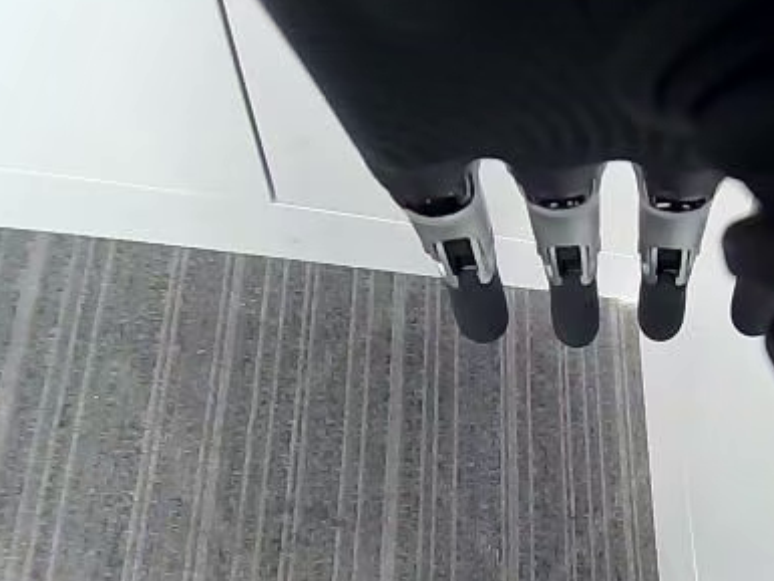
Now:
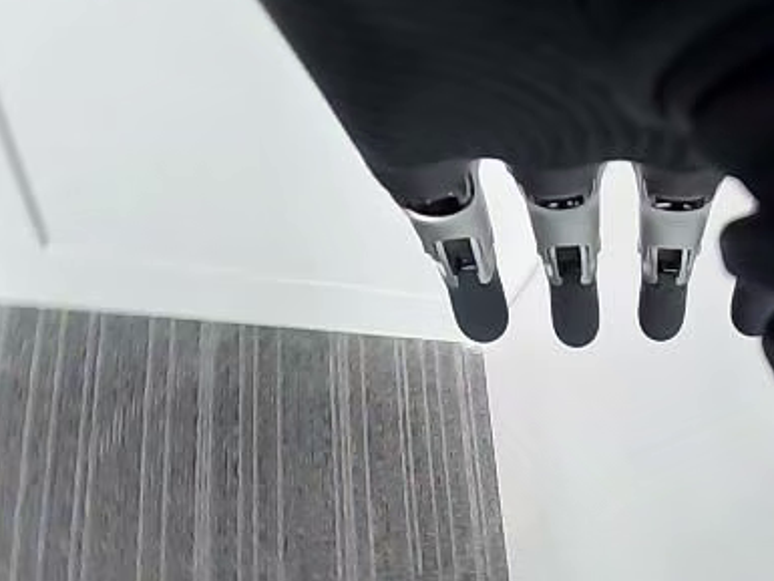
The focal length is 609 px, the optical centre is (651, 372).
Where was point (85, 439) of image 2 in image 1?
[303, 371]
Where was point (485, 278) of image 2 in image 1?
on the gripper
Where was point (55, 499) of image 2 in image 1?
[279, 419]
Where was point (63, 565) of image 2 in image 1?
[284, 475]
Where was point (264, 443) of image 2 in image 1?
[442, 383]
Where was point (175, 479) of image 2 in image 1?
[372, 409]
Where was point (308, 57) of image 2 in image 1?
on the gripper
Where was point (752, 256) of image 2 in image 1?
on the gripper
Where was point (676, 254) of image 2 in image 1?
on the gripper
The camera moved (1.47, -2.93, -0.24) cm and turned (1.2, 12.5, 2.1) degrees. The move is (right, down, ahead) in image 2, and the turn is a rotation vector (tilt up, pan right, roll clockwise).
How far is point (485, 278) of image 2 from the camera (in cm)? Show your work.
Match in image 1: it moves with the camera, so can't triangulate
Depth by eye ≈ 15.6 cm
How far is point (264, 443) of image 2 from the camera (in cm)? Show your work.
Match in image 1: (442, 383)
Lens distortion: small
Corrected for the turn = (442, 383) rotated by (-1.2, -12.5, -2.1) degrees = (279, 409)
Shift in y = 409 - 443 = -34 px
Pixels from centre = 409 - 372 = 37 px
Depth = (focal length × move down - pixels from centre × move ahead) / shift = (609 × (-2.93) - 37 × (-0.24)) / (-34) = (-1784.37 - (-8.88)) / (-34) = -1775.49 / (-34) = 52.2 cm
